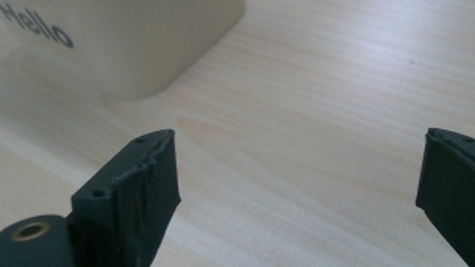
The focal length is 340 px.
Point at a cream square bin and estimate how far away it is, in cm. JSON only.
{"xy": [135, 2], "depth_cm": 18.3}
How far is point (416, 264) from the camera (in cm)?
15.5
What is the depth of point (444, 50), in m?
0.247
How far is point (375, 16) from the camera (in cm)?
27.7
